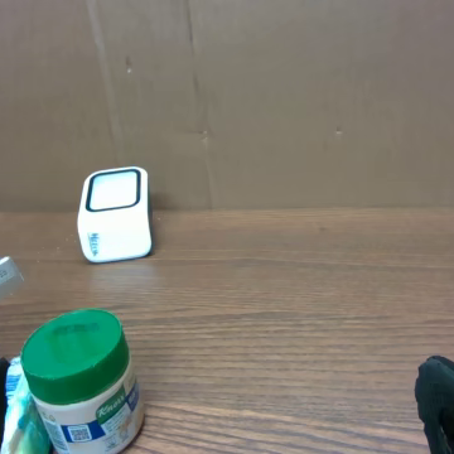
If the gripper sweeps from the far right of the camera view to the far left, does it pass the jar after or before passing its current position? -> after
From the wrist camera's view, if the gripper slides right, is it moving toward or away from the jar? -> away from
